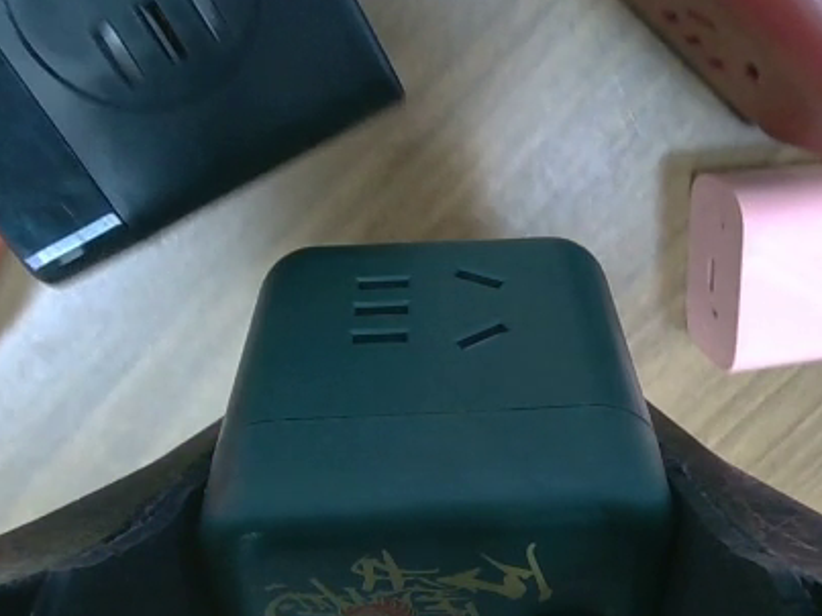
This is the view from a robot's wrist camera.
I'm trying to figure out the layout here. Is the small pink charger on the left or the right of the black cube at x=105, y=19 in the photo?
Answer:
right
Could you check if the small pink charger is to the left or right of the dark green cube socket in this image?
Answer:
right
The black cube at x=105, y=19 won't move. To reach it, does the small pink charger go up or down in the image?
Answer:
up
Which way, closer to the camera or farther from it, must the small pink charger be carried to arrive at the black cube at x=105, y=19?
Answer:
closer
